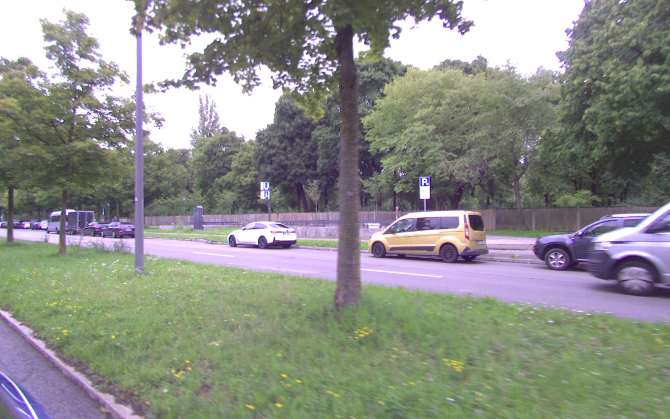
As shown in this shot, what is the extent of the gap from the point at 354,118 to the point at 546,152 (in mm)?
18346

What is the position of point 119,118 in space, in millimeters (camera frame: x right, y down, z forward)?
(-7149, -2932, 13217)

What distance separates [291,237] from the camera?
70.6 ft

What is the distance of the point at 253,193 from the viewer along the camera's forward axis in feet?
199

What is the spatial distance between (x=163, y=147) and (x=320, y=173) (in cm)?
2147

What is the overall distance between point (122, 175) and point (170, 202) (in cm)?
5340

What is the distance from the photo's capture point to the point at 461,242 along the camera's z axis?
13.5 m

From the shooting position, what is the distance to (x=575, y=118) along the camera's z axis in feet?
61.7

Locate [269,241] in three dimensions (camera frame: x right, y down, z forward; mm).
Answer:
(-3455, 1625, 20959)

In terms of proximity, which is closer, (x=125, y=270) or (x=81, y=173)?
(x=125, y=270)

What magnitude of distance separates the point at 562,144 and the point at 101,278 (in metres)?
20.0

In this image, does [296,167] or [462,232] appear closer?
[462,232]

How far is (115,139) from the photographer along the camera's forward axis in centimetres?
1238

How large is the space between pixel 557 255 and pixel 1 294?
13.4 m

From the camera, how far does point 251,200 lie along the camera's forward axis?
60.7 meters

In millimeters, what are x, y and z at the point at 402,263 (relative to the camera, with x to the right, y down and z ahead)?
(2344, 1810, 13593)

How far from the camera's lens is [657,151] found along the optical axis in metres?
18.7

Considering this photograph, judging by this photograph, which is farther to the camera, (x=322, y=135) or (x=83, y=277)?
(x=322, y=135)

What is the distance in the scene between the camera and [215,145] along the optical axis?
66.7 metres

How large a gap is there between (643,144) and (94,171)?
78.3ft

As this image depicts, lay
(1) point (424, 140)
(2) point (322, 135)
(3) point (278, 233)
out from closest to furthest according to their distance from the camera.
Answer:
1. (3) point (278, 233)
2. (1) point (424, 140)
3. (2) point (322, 135)

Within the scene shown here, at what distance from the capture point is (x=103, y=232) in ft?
121

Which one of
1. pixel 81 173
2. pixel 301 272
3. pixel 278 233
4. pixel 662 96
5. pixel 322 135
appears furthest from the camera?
pixel 322 135
